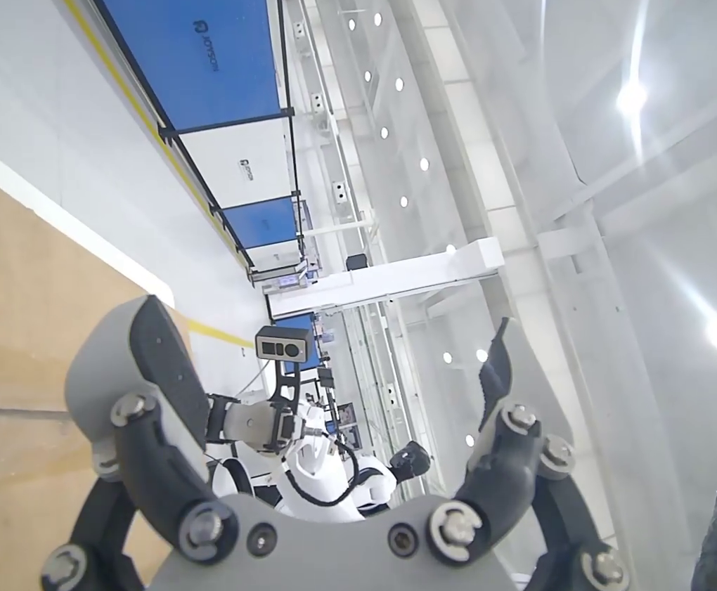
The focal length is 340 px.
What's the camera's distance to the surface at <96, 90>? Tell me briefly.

From where the picture was taken, the surface at <96, 90> is about 176.5 centimetres away.

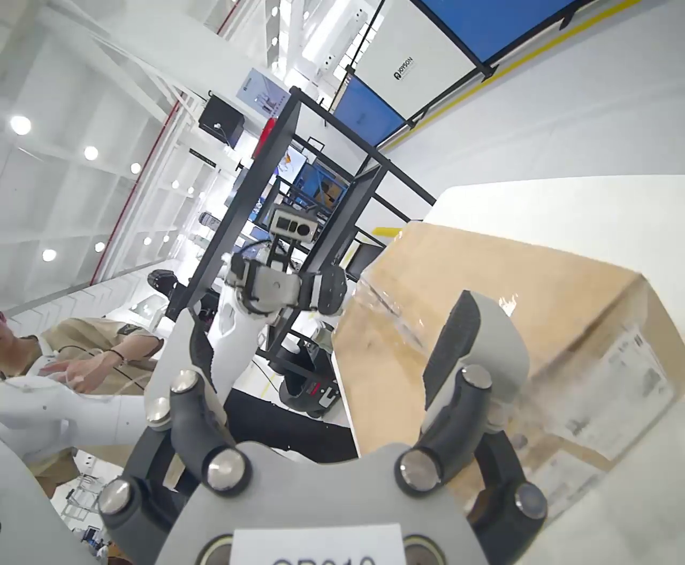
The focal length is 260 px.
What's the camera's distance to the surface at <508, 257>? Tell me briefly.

From where the picture was taken, the surface at <508, 257> is about 20.7 centimetres away.

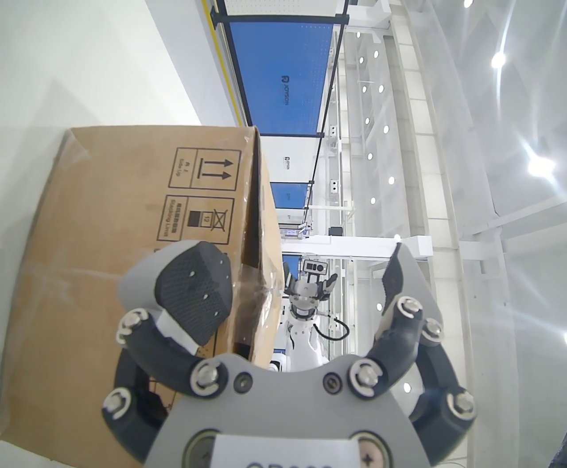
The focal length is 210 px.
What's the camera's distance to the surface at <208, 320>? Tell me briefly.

From where the picture was taken, the surface at <208, 320> is about 10.6 centimetres away.

